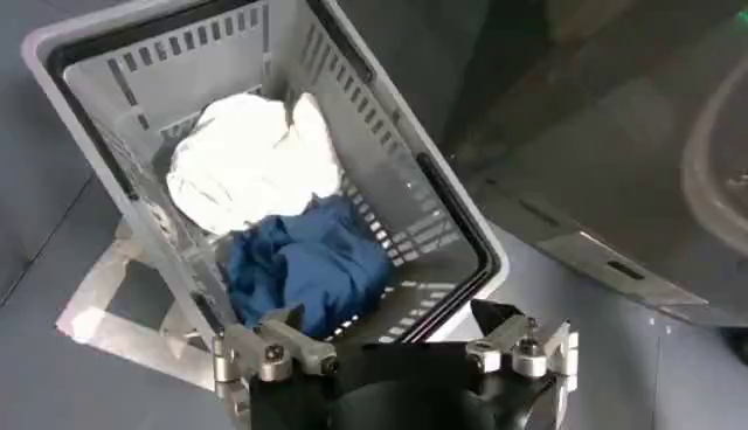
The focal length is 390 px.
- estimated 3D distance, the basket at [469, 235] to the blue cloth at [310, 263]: 18.9 centimetres.
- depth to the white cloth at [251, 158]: 51.8 centimetres.
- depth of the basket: 43.8 centimetres.
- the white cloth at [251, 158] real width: 21.3 centimetres.
